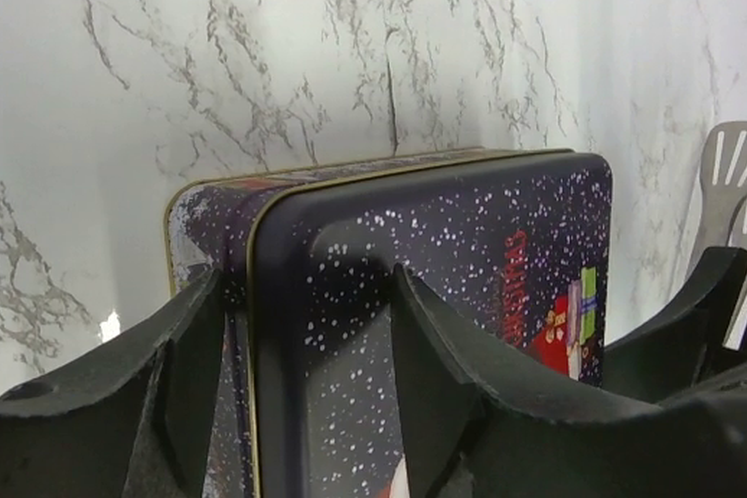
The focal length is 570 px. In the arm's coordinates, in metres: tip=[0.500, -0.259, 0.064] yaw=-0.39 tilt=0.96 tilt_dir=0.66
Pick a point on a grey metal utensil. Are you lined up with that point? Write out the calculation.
Grey metal utensil: at (733, 150)
Going straight down, the gripper lands at: (305, 284)
Offset right in the picture ≈ 0.428 m
Offset up in the picture ≈ 0.040 m
Picture right, in the arm's axes = (cos(yaw), sin(yaw)) = (cos(-0.39), sin(-0.39)) = (0.925, -0.380)
Picture up, in the arm's axes = (-sin(yaw), cos(yaw)) = (0.380, 0.925)
Move = offset right × picture right + offset up × picture up = 0.428 × (0.925, -0.380) + 0.040 × (0.380, 0.925) = (0.411, -0.126) m
New position = tip + move = (0.500, -0.259) + (0.411, -0.126) = (0.911, -0.385) m
Distance to move = √(0.411² + (-0.126)²) = 0.430 m
Lined up (within 0.02 m)? 0.430 ≥ 0.02, so no
